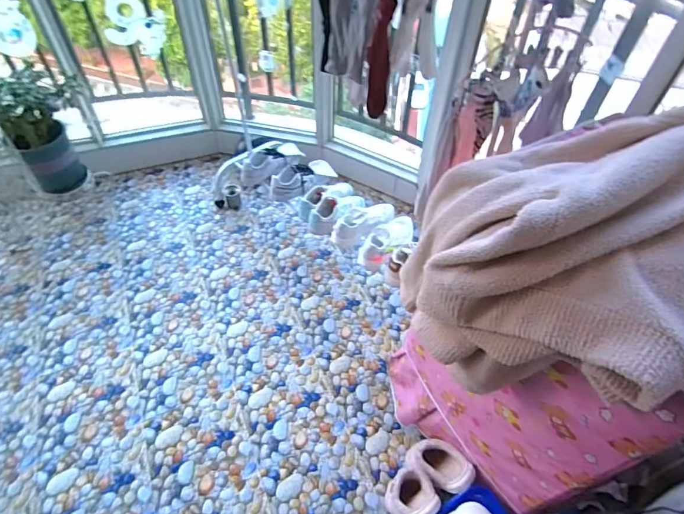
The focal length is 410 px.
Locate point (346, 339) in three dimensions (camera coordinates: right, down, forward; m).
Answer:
(0.019, 0.308, 1.531)

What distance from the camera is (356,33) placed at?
1.08 meters

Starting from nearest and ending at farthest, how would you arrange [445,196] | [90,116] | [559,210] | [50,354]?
[559,210] → [445,196] → [50,354] → [90,116]

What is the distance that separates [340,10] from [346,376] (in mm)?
1137

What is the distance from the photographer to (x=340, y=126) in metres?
2.03

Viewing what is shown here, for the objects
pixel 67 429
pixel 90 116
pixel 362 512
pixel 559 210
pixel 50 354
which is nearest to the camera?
pixel 559 210

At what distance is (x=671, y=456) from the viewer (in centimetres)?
114.6

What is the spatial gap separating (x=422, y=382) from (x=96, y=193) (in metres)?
1.72

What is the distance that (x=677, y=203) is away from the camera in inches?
21.62

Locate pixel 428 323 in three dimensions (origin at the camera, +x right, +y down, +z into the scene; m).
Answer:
(0.158, 0.120, 0.729)

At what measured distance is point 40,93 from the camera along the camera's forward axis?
1.60 m

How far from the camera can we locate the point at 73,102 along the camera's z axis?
1741 millimetres

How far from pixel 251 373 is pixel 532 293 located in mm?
1109

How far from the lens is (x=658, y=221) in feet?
1.80

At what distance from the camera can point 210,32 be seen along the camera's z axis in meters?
1.85

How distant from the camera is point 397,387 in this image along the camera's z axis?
131.3 centimetres

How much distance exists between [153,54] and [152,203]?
65.9 cm

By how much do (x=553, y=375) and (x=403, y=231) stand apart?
862 mm

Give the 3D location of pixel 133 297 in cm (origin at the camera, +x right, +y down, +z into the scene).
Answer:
(-81.8, 16.0, 163.9)

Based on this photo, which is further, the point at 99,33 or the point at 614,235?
the point at 99,33

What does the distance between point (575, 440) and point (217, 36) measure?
6.631ft

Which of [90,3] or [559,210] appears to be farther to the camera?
[90,3]

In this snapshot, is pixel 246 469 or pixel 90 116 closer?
pixel 246 469
